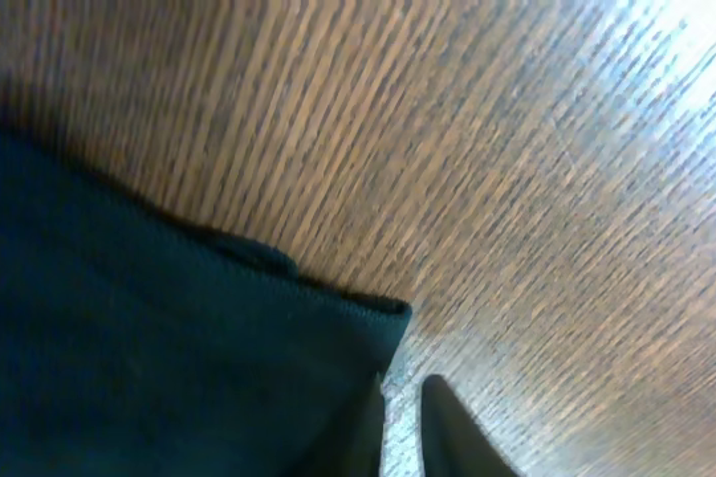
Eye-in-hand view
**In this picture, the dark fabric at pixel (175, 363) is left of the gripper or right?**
Left

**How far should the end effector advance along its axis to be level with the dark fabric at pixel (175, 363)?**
0.012 metres

